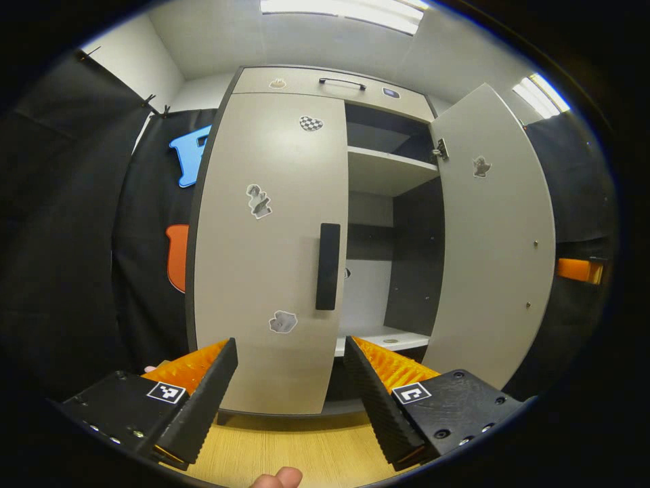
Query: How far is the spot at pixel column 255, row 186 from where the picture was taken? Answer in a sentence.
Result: The distance from the camera to the spot at pixel column 255, row 186 is 315 millimeters.
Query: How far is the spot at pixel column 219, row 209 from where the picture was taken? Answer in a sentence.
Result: The distance from the camera to the spot at pixel column 219, row 209 is 299 millimeters.
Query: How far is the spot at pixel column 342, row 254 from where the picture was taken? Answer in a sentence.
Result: The distance from the camera to the spot at pixel column 342, row 254 is 336 millimeters.
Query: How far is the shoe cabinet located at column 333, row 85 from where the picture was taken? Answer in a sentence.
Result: The distance from the camera to the shoe cabinet located at column 333, row 85 is 368 millimeters.
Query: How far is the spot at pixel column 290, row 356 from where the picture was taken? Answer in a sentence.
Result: The distance from the camera to the spot at pixel column 290, row 356 is 315 millimeters.
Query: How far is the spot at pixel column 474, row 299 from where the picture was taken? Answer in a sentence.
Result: The distance from the camera to the spot at pixel column 474, row 299 is 307 millimeters.
